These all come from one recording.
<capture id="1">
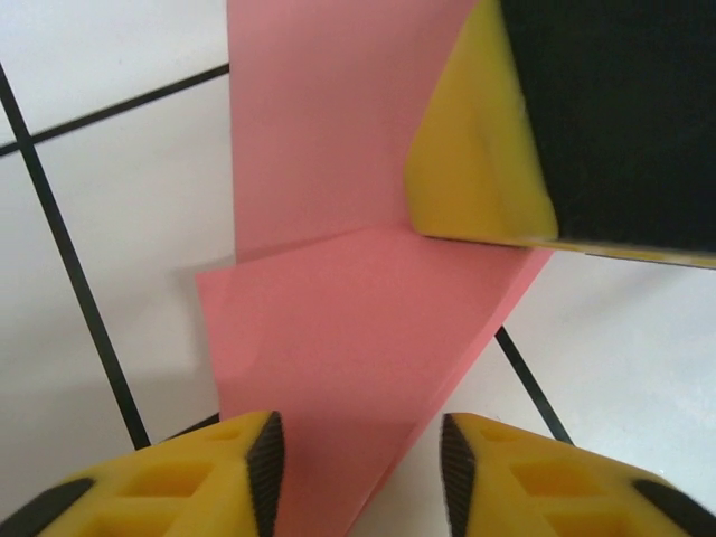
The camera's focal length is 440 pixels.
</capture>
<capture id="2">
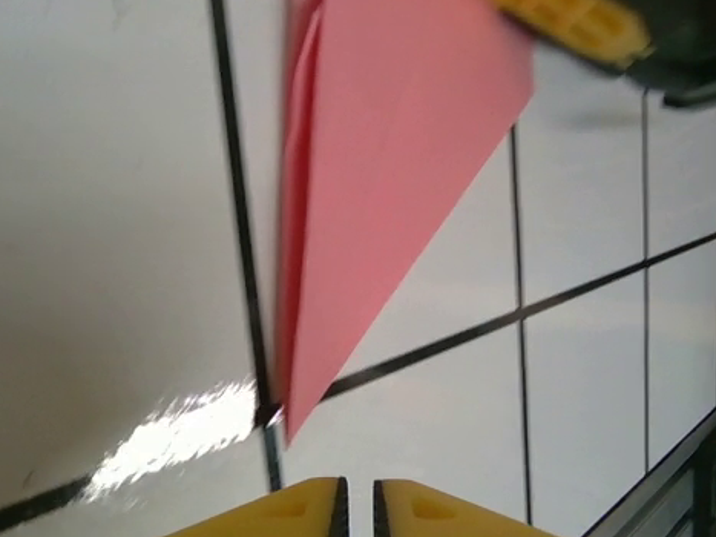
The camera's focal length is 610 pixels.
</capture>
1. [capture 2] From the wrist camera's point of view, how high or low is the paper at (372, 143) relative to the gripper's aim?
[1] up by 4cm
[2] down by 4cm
1
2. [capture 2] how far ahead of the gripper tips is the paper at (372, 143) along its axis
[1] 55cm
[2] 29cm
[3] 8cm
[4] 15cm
3
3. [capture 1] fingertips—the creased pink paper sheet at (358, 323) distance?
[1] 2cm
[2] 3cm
2
